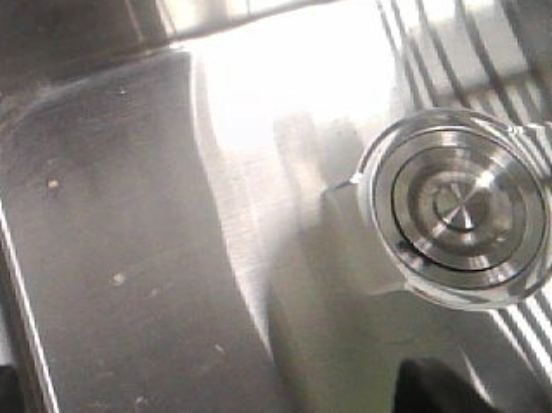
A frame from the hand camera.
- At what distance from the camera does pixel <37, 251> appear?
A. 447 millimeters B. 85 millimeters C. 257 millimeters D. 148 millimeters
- A
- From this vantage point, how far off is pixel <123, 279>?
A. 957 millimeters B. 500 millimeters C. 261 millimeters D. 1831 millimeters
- B
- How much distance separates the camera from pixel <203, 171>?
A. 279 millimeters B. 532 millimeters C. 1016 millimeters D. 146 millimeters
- B
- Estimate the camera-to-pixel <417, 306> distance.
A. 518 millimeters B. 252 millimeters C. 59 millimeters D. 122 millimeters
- A
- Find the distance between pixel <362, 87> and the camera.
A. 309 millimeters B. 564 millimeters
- B
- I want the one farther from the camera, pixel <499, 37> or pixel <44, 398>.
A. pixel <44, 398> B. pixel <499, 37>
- B
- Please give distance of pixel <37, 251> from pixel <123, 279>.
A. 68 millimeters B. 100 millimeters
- A
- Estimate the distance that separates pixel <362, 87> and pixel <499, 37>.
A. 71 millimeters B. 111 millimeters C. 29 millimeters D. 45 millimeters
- B
